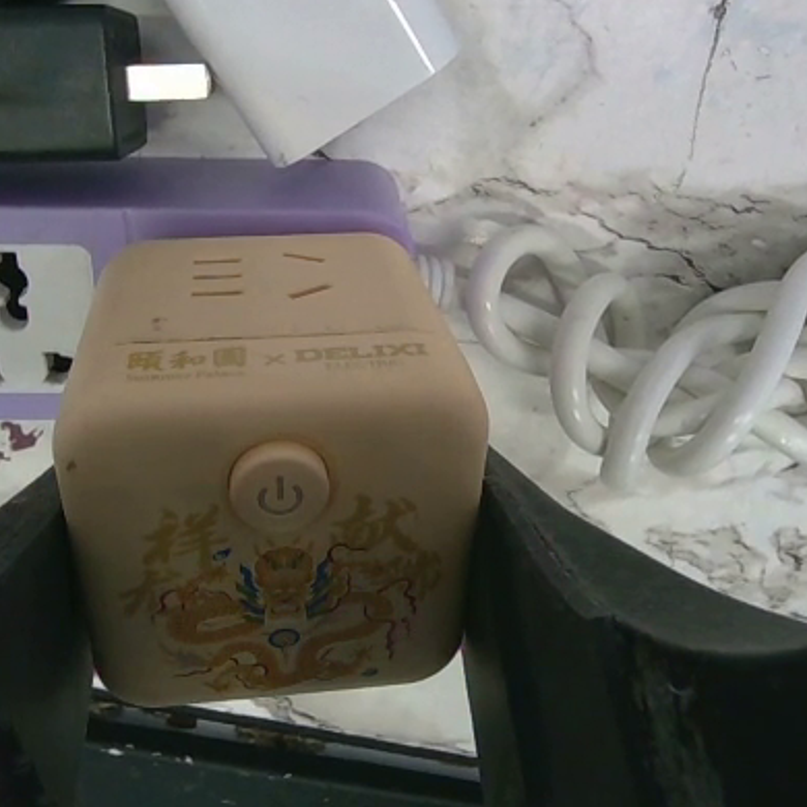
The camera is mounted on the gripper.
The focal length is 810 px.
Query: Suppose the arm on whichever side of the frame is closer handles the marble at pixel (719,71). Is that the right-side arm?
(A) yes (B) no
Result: (A)
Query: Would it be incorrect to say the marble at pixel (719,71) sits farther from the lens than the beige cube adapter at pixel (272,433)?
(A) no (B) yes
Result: (A)
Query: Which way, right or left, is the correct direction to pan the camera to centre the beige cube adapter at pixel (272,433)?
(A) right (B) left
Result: (B)
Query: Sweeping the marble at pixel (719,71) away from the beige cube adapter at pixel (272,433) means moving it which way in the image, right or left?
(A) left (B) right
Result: (B)
